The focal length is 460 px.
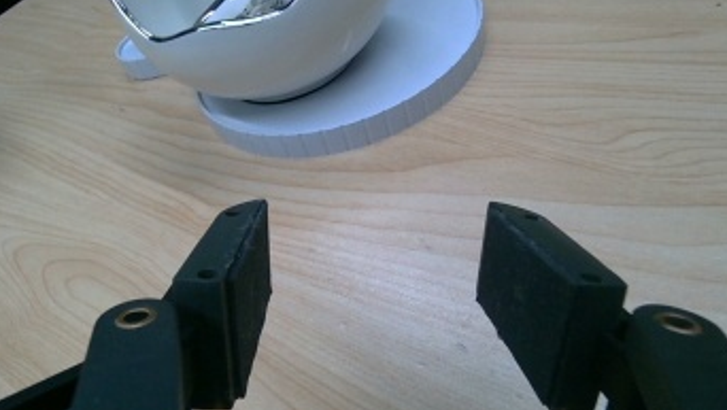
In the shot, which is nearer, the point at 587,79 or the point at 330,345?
the point at 330,345

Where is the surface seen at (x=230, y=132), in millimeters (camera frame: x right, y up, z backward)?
(-68, 37, -234)

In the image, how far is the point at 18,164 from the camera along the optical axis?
0.286m

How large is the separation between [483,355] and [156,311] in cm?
11.2

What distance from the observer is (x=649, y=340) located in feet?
0.214

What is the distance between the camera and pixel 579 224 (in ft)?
0.561

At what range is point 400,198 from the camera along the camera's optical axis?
19.7cm

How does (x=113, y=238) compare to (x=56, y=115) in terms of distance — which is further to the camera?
(x=56, y=115)

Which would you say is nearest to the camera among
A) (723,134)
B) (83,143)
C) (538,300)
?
(538,300)

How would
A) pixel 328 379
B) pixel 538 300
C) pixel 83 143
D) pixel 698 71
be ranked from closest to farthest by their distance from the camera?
pixel 538 300, pixel 328 379, pixel 698 71, pixel 83 143

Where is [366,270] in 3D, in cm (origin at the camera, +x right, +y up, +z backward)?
(0.1, -2.5, -17.8)

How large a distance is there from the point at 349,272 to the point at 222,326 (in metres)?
0.109

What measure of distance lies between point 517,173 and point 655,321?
0.128 m

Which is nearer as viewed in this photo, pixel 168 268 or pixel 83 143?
pixel 168 268

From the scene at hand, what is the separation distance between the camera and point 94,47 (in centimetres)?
37.4

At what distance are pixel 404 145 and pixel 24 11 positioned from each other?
499mm

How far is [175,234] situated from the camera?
8.43 inches

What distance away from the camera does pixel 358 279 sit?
6.95 inches

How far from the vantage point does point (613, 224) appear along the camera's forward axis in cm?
16.8

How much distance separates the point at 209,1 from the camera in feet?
0.854

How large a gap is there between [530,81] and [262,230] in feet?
0.573

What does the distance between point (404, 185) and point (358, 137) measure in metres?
0.035

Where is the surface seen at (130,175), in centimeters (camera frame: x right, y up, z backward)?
(-13.0, 1.7, -25.1)
